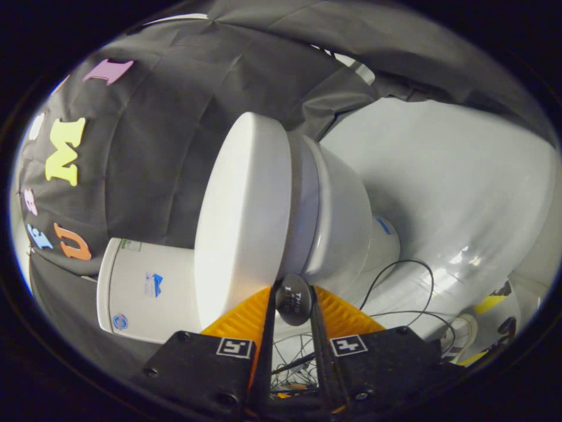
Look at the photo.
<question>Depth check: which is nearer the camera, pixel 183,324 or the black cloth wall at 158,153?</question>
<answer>Pixel 183,324.</answer>
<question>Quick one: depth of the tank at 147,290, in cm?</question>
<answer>Roughly 35.5 cm.</answer>
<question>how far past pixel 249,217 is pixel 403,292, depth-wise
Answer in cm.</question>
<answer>Roughly 19.3 cm.</answer>
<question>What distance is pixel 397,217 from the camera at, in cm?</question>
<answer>Roughly 41.9 cm.</answer>
